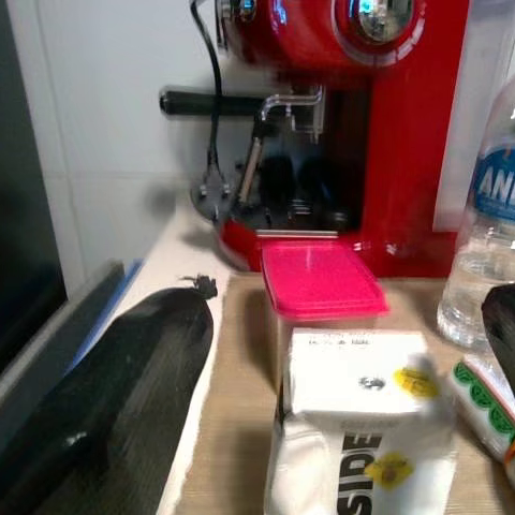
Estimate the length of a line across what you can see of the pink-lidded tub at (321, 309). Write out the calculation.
Physical size ~ 6.3 cm
Opposite edges: (271, 315), (385, 303)
Size in the image = sqrt((385 - 271)**2 + (315 - 303)**2) = 115 px
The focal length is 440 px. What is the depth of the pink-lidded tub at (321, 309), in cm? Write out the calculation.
Distance from the camera = focal length * physical size / size in the image = 440 * 6.3 / 115 = 24.1 cm
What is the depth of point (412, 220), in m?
0.394
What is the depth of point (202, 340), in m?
0.093
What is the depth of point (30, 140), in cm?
49.0
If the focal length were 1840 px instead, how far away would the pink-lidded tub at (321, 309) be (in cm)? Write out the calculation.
Distance from the camera = focal length * physical size / size in the image = 1840 * 6.3 / 115 = 100.8 cm
